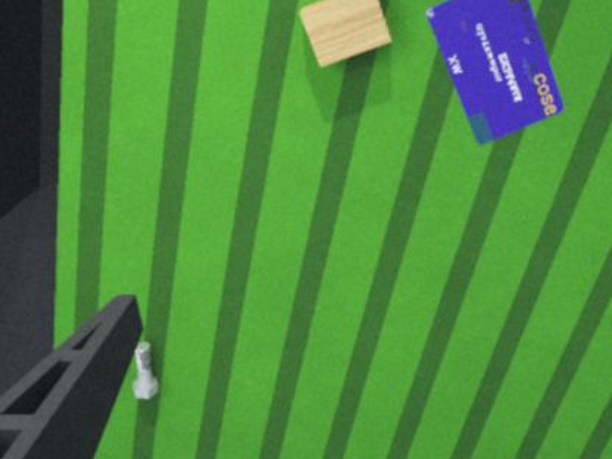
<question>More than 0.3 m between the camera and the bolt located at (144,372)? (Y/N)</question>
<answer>Y</answer>
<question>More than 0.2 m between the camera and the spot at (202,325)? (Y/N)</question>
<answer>Y</answer>
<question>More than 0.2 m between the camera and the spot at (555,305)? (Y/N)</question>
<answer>Y</answer>
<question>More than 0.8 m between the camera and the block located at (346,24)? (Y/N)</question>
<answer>N</answer>
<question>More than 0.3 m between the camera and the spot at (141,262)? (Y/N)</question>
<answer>Y</answer>
